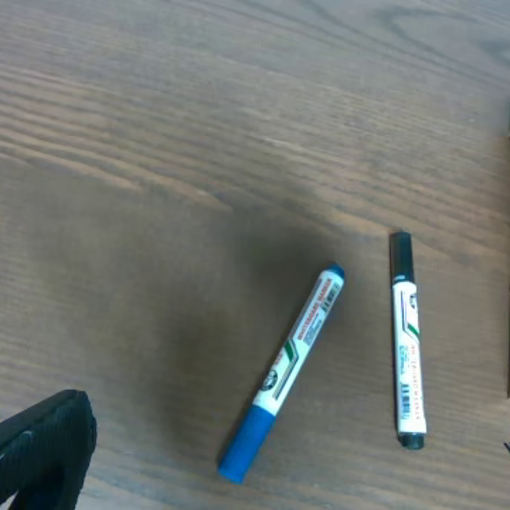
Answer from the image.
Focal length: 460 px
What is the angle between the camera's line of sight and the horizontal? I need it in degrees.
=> 64
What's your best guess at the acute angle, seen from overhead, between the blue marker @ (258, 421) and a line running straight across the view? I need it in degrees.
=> 61
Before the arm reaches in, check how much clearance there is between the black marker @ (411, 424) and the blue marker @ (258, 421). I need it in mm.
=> 34
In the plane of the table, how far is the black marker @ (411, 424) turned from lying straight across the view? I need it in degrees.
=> 85
